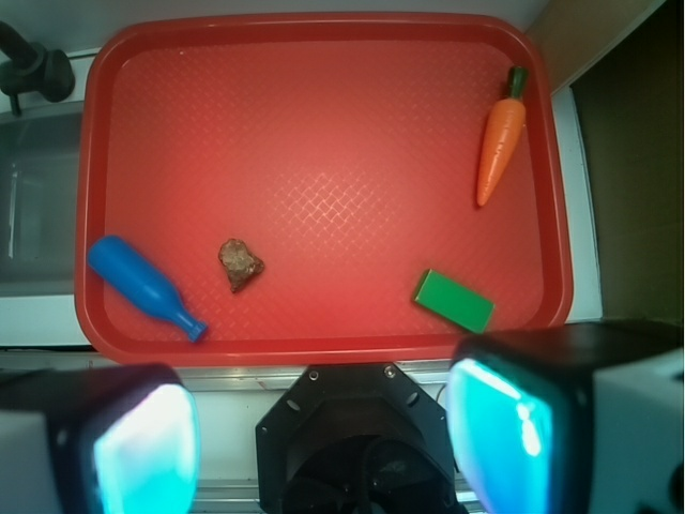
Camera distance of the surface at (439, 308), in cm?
About 28.4 cm

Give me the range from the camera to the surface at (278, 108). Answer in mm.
About 307 mm

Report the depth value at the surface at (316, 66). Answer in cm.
About 31.2 cm

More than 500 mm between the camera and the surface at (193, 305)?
No

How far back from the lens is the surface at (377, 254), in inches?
About 11.8 in

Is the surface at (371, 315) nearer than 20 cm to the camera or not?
No

